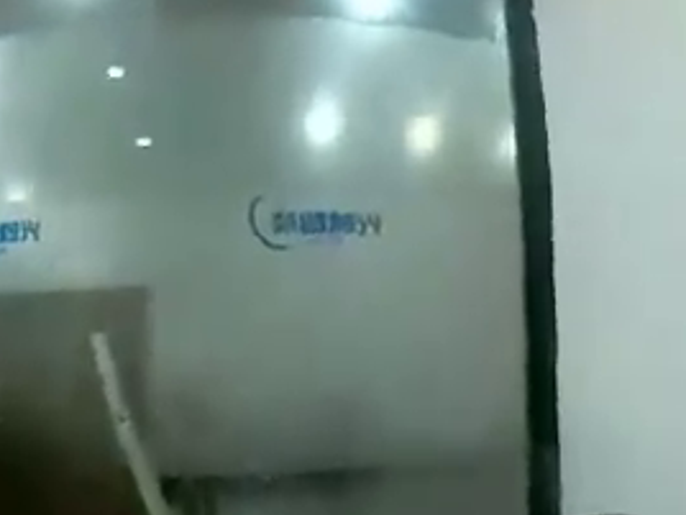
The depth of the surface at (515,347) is 101.1 cm.
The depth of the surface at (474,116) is 108.2 cm.
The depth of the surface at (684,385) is 63.4 cm.
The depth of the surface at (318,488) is 91.5 cm.
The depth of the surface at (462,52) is 110.6 cm.
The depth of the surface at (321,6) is 107.4 cm.
